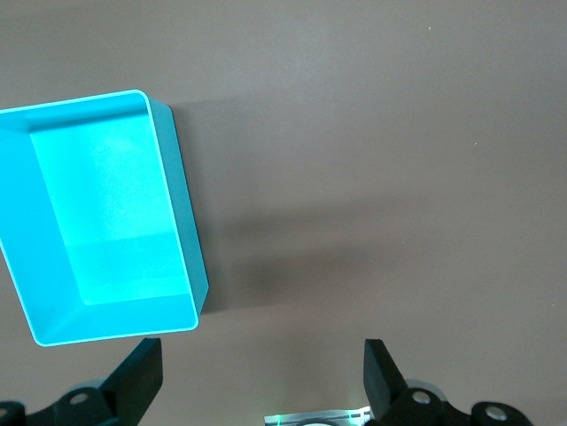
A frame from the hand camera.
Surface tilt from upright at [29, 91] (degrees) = 90°
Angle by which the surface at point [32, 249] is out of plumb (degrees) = 1°
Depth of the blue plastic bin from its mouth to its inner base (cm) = 10.4 centimetres
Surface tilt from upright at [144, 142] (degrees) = 89°
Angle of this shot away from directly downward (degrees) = 13°
